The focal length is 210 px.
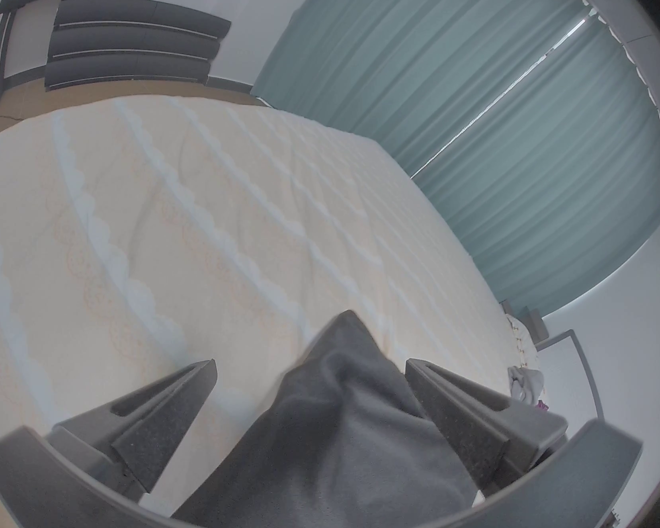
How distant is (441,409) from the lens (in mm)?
64

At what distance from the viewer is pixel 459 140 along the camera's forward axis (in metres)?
1.138

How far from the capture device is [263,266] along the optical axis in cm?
16.4

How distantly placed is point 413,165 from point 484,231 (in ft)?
2.347

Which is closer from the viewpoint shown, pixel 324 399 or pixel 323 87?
pixel 324 399

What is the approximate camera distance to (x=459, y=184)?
127.4 cm

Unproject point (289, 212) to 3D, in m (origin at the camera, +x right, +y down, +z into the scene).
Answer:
(-0.044, -0.057, 0.223)

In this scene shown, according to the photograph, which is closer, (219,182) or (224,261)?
(224,261)

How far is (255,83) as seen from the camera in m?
1.470

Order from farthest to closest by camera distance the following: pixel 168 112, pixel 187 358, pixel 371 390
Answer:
pixel 168 112
pixel 371 390
pixel 187 358

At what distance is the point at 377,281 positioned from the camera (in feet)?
0.855

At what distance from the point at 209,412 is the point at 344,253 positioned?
204 millimetres

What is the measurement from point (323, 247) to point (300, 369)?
13.7 centimetres

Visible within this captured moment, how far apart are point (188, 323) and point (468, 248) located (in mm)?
1773

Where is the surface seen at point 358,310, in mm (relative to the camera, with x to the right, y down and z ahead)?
(29, 48, 210)

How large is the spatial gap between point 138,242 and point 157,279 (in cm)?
3.0

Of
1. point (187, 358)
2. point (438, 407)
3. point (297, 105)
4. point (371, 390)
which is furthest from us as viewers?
point (297, 105)

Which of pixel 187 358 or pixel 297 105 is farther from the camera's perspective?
pixel 297 105

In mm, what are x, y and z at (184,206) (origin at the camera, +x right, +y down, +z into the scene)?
(-116, -47, 140)

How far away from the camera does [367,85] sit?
1.194 metres

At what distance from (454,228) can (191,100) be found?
1658mm

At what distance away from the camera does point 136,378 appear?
70 mm

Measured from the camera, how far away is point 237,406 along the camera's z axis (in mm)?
97
